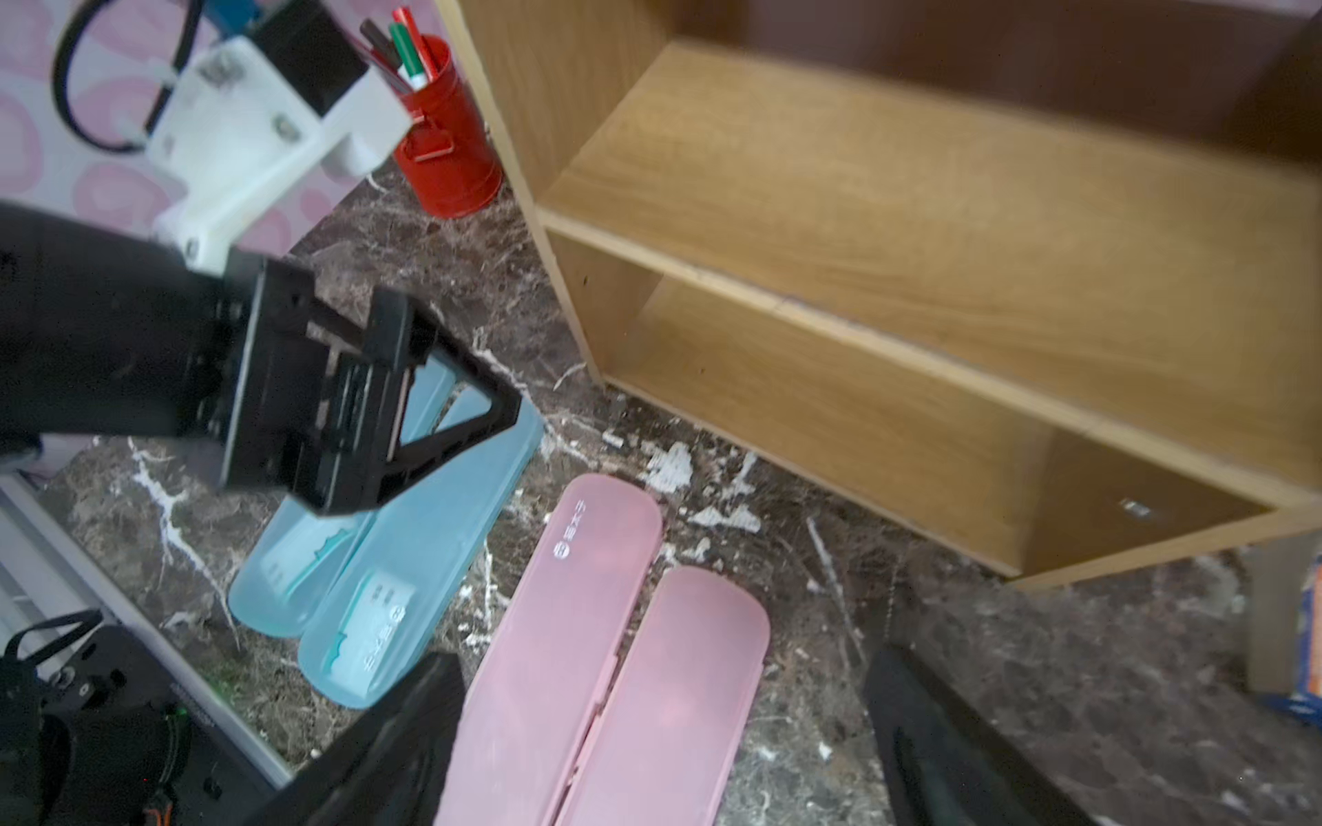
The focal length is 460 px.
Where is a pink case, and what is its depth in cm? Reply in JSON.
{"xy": [663, 738], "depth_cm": 26.1}
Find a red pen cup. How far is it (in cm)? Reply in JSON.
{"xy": [447, 162], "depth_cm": 44.1}
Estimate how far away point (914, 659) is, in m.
0.085
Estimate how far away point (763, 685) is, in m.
0.284
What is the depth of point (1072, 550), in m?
0.240
